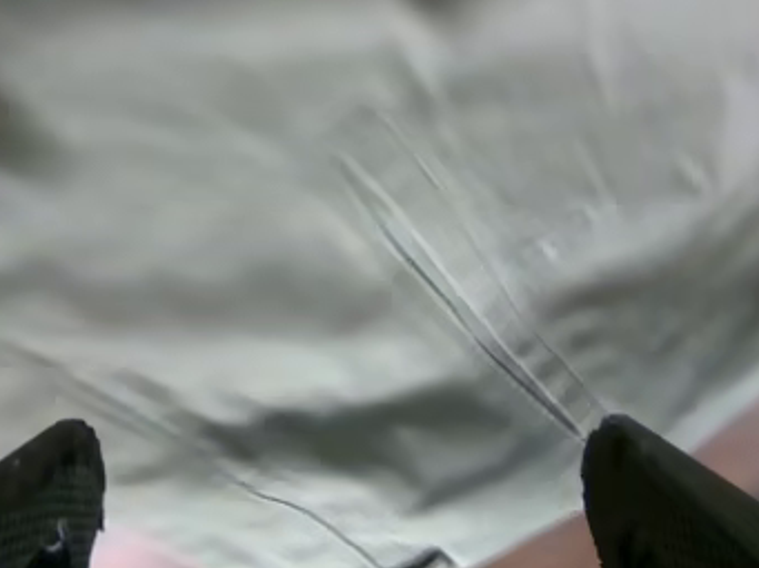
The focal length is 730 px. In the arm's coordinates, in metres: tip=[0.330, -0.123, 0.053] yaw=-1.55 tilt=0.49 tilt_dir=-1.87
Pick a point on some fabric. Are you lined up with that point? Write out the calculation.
Fabric: at (294, 132)
Going straight down, the gripper lands at: (193, 199)
Error right in the picture ~ 0.022 m
Error up in the picture ~ 0.011 m
Picture right, in the arm's axes = (cos(yaw), sin(yaw)) = (cos(-1.55), sin(-1.55)) = (0.021, -1.000)
Picture up, in the arm's axes = (-sin(yaw), cos(yaw)) = (1.000, 0.021)
Move = error right * picture right + error up * picture up = 0.022 * (0.021, -1.000) + 0.011 * (1.000, 0.021) = (0.011, -0.022) m
Target = tip + move = (0.330, -0.123) + (0.011, -0.022) = (0.341, -0.145) m
Length of the move = sqrt(0.011**2 + (-0.022)**2) = 0.025 m
Lined up (within 0.02 m)? 0.025 >= 0.02, so no
